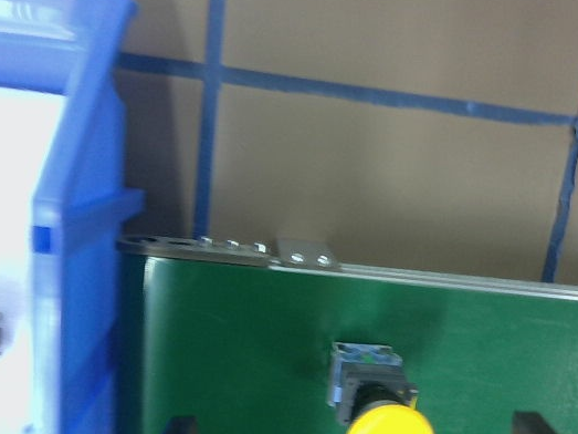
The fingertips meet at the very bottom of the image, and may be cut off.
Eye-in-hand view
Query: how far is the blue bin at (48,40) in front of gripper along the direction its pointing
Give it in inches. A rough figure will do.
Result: 4 inches.
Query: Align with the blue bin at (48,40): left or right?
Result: Left.
